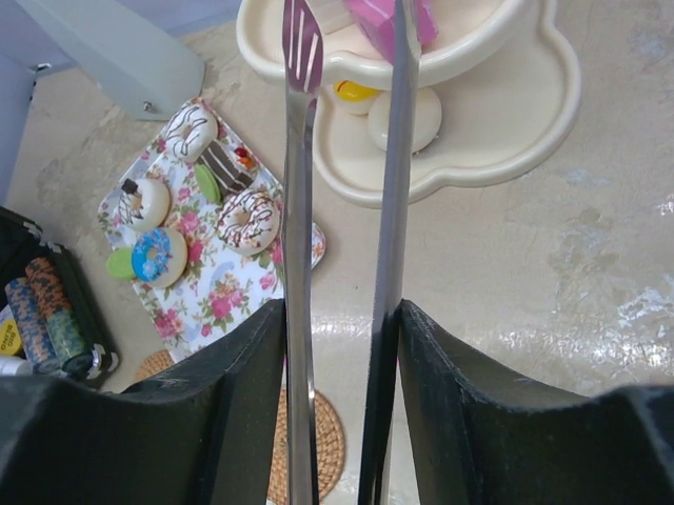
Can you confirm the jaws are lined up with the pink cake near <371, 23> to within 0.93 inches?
no
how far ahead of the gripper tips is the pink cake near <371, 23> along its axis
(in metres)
Approximately 0.172 metres.
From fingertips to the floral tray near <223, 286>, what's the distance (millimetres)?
Estimated at 328 millimetres.
